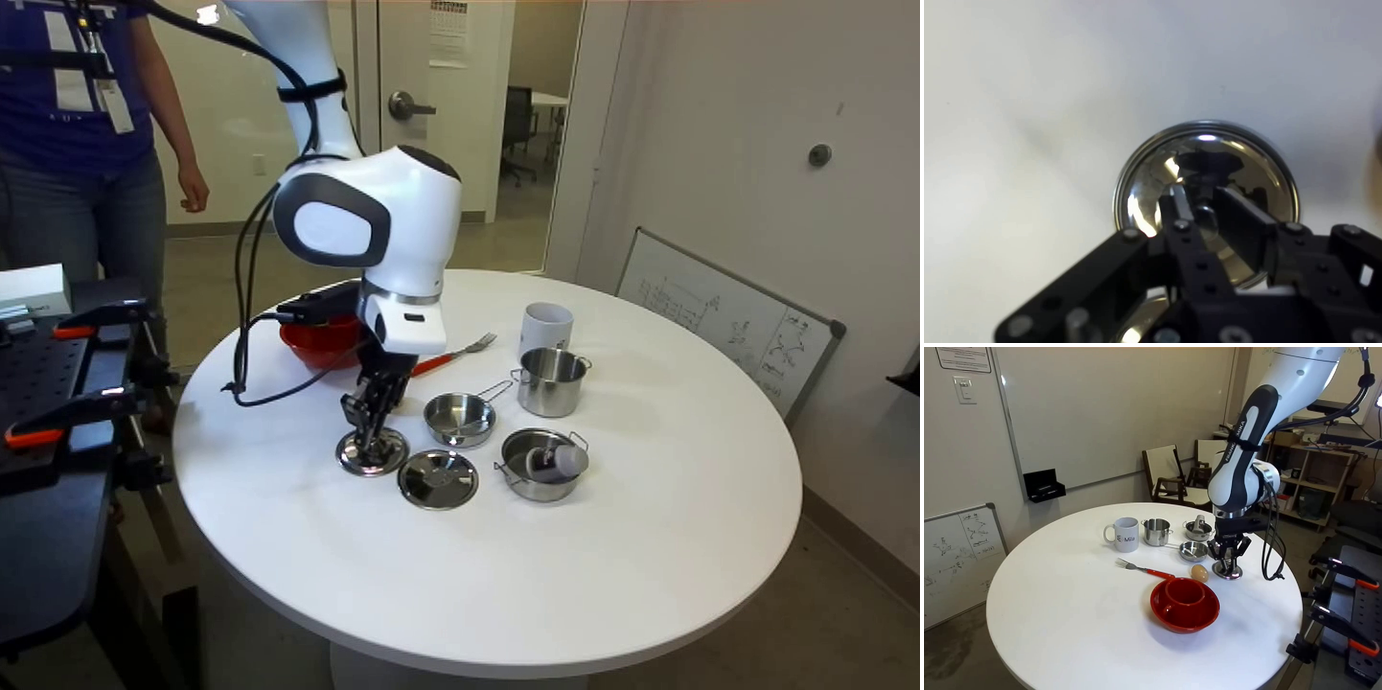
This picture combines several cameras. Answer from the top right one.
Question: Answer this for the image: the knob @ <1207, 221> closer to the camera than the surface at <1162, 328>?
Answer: No.

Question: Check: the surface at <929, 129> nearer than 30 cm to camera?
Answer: Yes.

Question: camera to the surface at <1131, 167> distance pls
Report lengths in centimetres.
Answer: That's 18.4 cm.

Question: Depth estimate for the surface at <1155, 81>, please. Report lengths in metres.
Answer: It's about 0.178 m away.

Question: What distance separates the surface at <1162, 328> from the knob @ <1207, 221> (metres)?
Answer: roughly 0.087 m

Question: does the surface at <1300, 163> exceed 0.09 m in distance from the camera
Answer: Yes.

